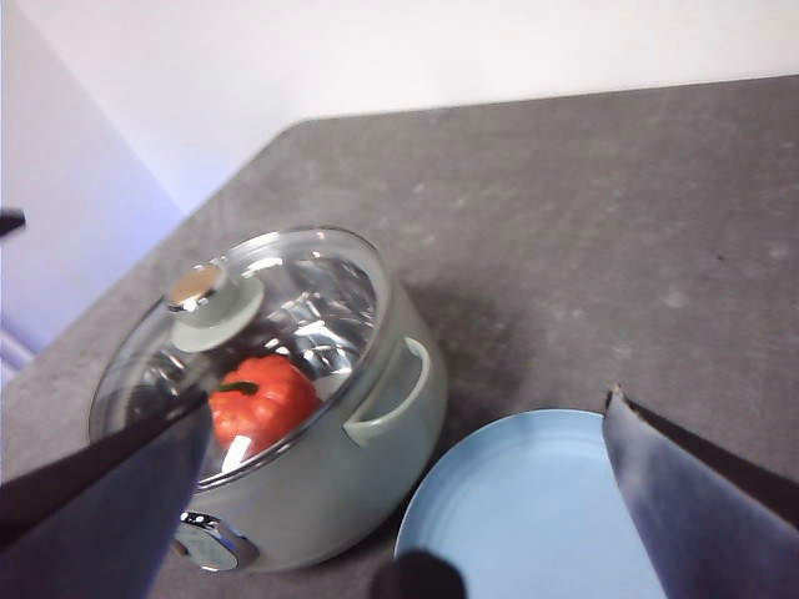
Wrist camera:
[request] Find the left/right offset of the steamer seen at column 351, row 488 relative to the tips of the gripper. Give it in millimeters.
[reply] About 36 millimeters to the left.
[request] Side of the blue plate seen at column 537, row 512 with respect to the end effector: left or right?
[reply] Looks like right.
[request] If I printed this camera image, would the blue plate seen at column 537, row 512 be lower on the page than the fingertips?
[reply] Yes.
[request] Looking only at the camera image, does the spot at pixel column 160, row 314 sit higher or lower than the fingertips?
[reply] The spot at pixel column 160, row 314 is higher in the camera image.
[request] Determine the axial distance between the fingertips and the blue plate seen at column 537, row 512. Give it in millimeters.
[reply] 180 millimeters more.
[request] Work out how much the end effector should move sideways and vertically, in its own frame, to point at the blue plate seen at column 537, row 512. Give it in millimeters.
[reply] Shift 85 millimeters to the right and 194 millimeters down.
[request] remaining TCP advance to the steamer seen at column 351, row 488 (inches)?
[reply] 6.8 inches or so.
